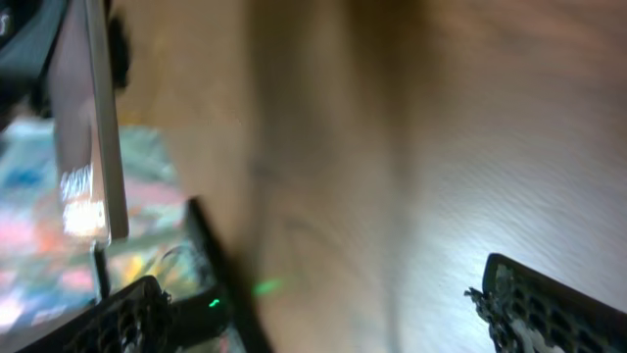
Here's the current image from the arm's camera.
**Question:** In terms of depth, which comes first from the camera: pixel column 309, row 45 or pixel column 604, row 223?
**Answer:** pixel column 604, row 223

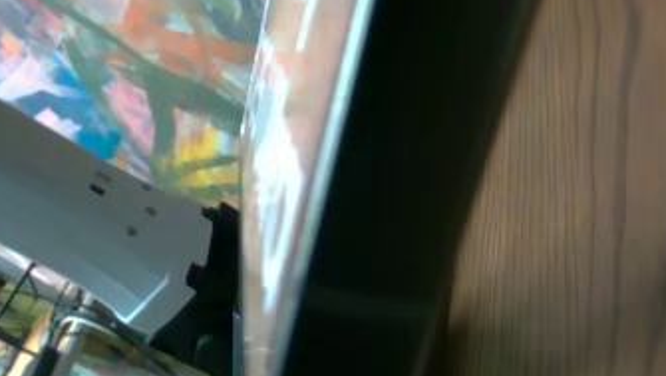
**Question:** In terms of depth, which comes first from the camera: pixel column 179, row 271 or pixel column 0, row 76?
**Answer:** pixel column 179, row 271

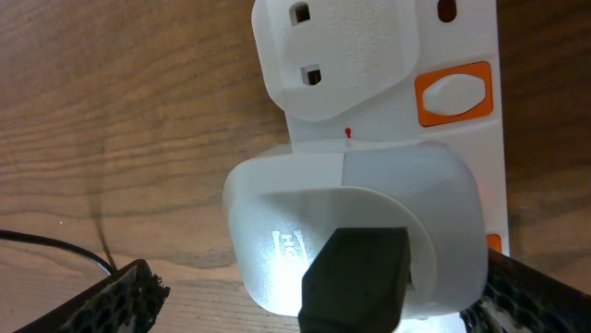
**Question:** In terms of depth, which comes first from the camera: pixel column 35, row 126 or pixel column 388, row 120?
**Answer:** pixel column 388, row 120

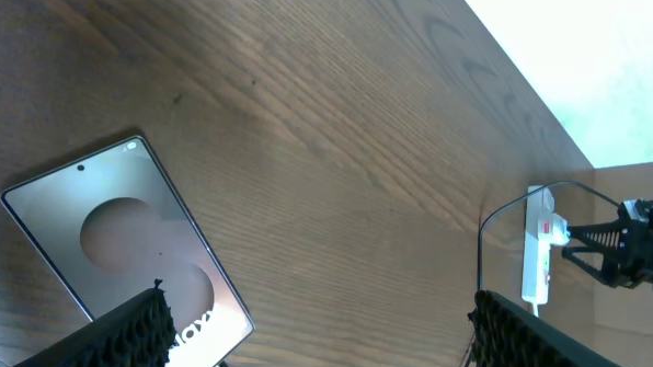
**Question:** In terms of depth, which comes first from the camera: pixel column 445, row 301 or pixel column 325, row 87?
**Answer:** pixel column 325, row 87

